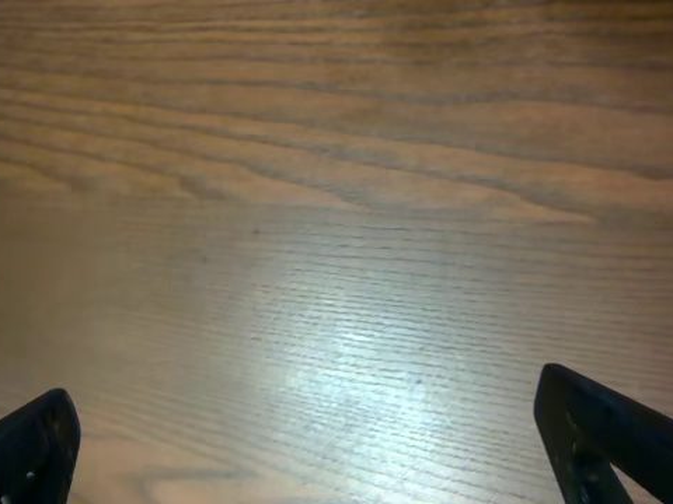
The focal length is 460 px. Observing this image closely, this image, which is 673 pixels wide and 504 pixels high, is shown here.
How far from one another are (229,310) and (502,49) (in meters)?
0.196

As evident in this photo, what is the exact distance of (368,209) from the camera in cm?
23.6

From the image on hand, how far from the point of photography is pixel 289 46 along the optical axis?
225 millimetres

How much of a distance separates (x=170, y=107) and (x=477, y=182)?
0.168m

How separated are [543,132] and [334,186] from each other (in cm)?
9.8

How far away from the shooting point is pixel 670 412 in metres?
0.227

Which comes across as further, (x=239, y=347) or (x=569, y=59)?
(x=239, y=347)

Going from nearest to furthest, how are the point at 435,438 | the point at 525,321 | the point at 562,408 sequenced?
the point at 562,408, the point at 525,321, the point at 435,438

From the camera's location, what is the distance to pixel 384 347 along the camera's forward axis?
0.829 feet

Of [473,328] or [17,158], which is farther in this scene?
[17,158]

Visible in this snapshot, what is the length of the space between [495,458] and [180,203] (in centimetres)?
22.6

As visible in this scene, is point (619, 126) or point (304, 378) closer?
point (619, 126)

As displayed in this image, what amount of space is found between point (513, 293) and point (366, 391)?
96 millimetres

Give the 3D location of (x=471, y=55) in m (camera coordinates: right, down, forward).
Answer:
(0.060, -0.088, 0.208)

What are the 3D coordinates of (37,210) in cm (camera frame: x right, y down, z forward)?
(-20.2, -2.8, 28.7)

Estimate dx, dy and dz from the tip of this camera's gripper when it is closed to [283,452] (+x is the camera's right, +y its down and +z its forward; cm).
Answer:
(-2.4, 9.3, 19.2)

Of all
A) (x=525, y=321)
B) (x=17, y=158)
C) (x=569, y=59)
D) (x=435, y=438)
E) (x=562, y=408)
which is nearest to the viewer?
(x=562, y=408)

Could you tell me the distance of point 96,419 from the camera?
320 millimetres

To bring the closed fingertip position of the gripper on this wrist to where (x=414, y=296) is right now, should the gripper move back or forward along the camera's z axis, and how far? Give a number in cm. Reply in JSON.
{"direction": "forward", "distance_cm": 14.7}

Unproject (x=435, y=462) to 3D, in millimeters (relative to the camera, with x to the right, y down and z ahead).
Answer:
(55, 119, 263)

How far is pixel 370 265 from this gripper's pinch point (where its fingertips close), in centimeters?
15.3

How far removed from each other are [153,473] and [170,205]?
202 millimetres

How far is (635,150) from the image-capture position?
204 millimetres

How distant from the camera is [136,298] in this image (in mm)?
285

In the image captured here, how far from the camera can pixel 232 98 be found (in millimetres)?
238

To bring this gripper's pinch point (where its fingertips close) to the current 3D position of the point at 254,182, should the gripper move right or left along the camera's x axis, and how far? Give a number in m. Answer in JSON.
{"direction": "left", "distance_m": 0.036}

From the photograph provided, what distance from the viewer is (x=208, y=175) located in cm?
25.2
